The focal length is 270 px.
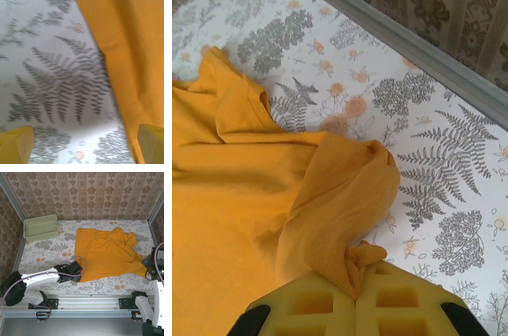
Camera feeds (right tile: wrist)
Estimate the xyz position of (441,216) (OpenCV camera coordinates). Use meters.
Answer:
(0.113, 0.053, 0.298)

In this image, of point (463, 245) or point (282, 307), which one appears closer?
point (282, 307)

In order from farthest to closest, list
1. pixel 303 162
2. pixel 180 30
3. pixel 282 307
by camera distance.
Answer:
pixel 180 30 > pixel 303 162 > pixel 282 307

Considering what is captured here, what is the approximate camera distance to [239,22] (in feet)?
1.485

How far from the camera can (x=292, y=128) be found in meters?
0.377

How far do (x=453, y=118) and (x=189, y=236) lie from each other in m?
0.367

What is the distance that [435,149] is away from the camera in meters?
0.317

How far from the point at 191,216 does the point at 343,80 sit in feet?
0.894

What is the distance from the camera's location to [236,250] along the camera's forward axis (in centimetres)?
34.5

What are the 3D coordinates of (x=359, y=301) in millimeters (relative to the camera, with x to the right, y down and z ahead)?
(5, 32, 64)

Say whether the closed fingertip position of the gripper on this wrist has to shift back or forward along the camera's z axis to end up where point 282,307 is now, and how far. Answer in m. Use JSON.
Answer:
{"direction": "back", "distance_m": 0.030}

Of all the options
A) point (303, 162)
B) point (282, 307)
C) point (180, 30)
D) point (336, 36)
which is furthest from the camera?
point (180, 30)

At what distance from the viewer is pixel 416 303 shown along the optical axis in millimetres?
65

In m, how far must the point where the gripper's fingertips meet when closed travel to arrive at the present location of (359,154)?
0.146

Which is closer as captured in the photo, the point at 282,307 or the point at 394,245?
the point at 282,307

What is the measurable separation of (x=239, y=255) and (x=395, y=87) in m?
0.290

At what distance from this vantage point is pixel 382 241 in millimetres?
309

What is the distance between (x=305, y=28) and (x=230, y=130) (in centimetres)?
18.9

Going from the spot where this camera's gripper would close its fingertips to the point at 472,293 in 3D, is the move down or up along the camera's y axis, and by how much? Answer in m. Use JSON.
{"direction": "down", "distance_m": 0.093}

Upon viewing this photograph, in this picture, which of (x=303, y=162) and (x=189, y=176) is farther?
(x=189, y=176)

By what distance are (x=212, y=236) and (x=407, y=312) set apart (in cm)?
35.2

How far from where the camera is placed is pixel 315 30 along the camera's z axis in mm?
407

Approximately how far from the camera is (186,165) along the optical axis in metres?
0.385

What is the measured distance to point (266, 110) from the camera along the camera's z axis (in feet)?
1.221

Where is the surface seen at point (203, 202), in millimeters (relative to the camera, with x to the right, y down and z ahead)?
(-176, 45, 357)

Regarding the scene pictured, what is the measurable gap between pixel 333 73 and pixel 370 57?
0.055 meters

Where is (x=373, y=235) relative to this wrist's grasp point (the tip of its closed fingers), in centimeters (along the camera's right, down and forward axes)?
(3.3, 4.1, 22.0)
